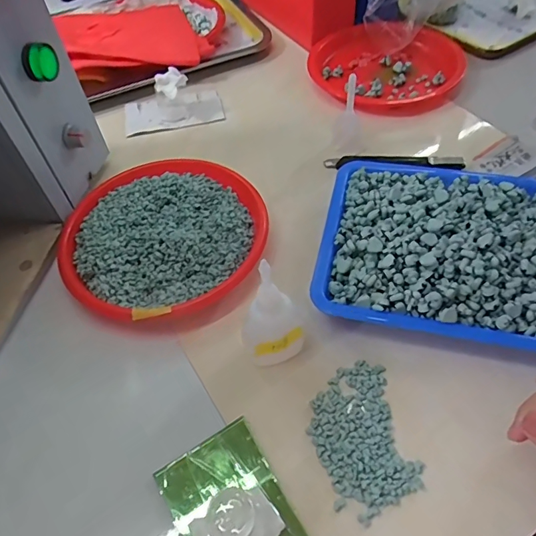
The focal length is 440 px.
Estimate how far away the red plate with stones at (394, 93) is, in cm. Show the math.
Edges: (307, 65), (466, 70)
Actual size across the view ≈ 19.5 cm
Size in the image = √((466 − 307)² + (70 − 65)²) = 159 px
Distance from the camera = focal length × actual size / size in the image = 440 × 19.5 / 159 = 54.0 cm
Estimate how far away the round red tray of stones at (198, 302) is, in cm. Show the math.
Edges: (59, 239), (268, 238)
Actual size across the view ≈ 18.9 cm
Size in the image = √((268 − 59)² + (239 − 238)²) = 209 px
Distance from the camera = focal length × actual size / size in the image = 440 × 18.9 / 209 = 39.8 cm
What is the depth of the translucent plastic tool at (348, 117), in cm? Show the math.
Edges: (351, 73), (345, 147)
Actual size across the view ≈ 7.4 cm
Size in the image = √((351 − 345)² + (147 − 73)²) = 74 px
Distance from the camera = focal length × actual size / size in the image = 440 × 7.4 / 74 = 44.0 cm
